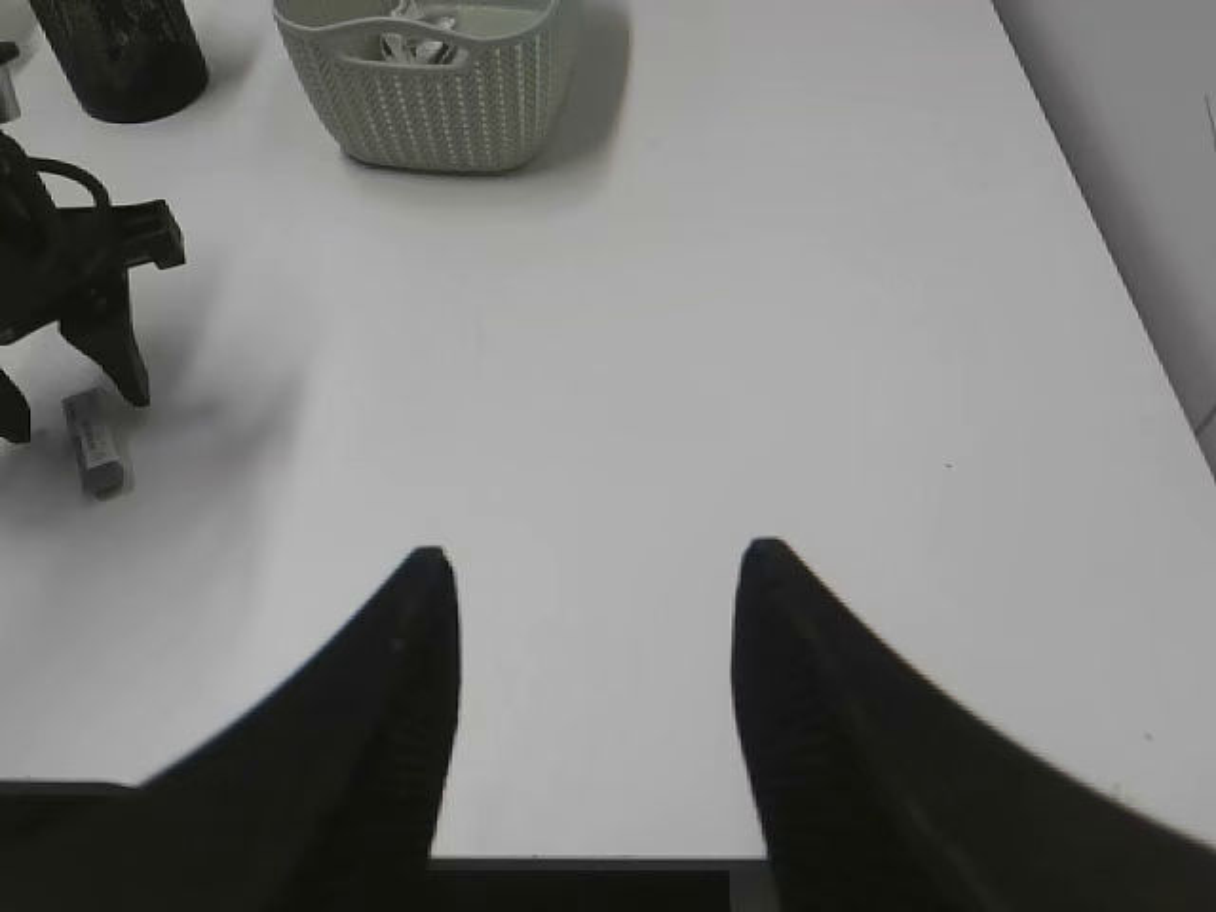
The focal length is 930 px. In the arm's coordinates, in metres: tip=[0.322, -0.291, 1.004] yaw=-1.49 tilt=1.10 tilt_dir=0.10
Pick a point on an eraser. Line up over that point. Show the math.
Eraser: at (90, 441)
Spot straight below the gripper: below the image
Gap right in the image ≈ -0.221 m
Gap up in the image ≈ 0.191 m
Image right, in the arm's axes = (cos(yaw), sin(yaw)) = (cos(-1.49), sin(-1.49)) = (0.081, -0.997)
Image up, in the arm's axes = (-sin(yaw), cos(yaw)) = (0.997, 0.081)
Move = gap right × image right + gap up × image up = -0.221 × (0.081, -0.997) + 0.191 × (0.997, 0.081) = (0.173, 0.236) m
New position = tip + move = (0.322, -0.291) + (0.173, 0.236) = (0.495, -0.055) m
Length of the move = √(0.173² + 0.236²) = 0.293 m
Lined up before the move (within 0.02 m)? 0.293 ≥ 0.02, so no
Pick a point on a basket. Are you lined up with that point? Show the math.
Basket: at (430, 86)
Spot straight below the gripper: below the image
Gap right in the image ≈ -0.084 m
Gap up in the image ≈ 0.370 m
Image right, in the arm's axes = (cos(yaw), sin(yaw)) = (cos(-1.49), sin(-1.49)) = (0.081, -0.997)
Image up, in the arm's axes = (-sin(yaw), cos(yaw)) = (0.997, 0.081)
Move = gap right × image right + gap up × image up = -0.084 × (0.081, -0.997) + 0.370 × (0.997, 0.081) = (0.362, 0.114) m
New position = tip + move = (0.322, -0.291) + (0.362, 0.114) = (0.684, -0.177) m
Length of the move = √(0.362² + 0.114²) = 0.380 m
Lined up (within 0.02 m)? 0.380 ≥ 0.02, so no
